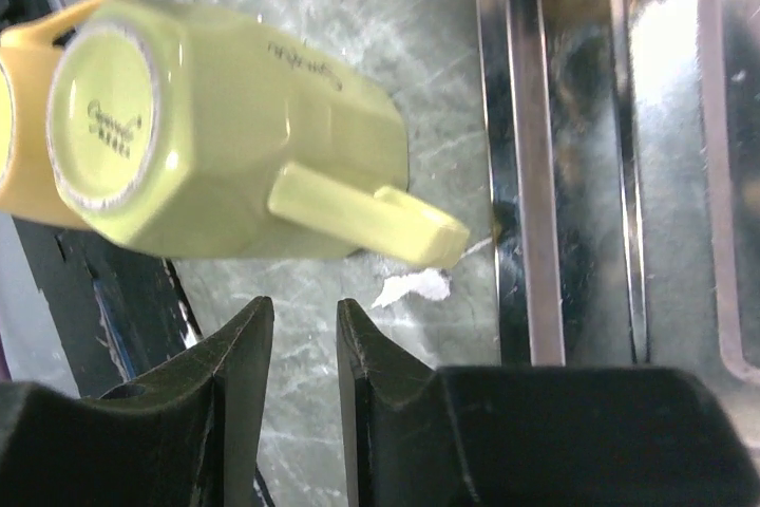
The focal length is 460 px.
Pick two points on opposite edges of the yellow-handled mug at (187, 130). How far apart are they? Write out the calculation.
True size ≈ 12.3 cm
Endpoints: (47, 123), (406, 141)
Size in the image = √((406 - 47)² + (141 - 123)²) = 359 px
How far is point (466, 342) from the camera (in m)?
0.181
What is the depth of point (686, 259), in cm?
14.4
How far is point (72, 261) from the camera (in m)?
0.304
